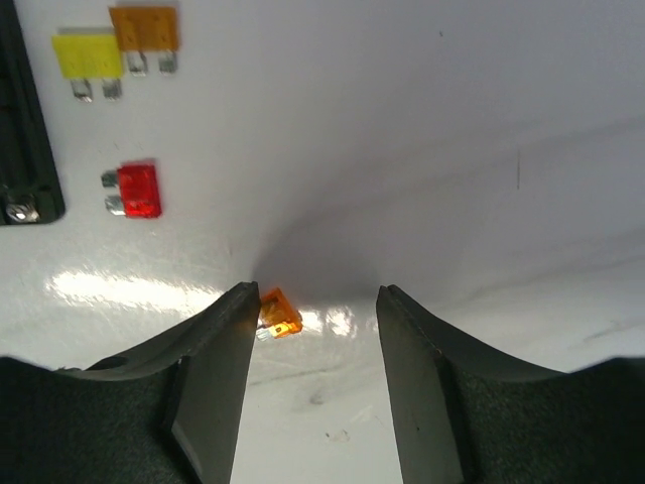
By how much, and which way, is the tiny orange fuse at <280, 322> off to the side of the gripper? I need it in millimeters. 12 mm to the left to line up with the tiny orange fuse at <280, 322>.
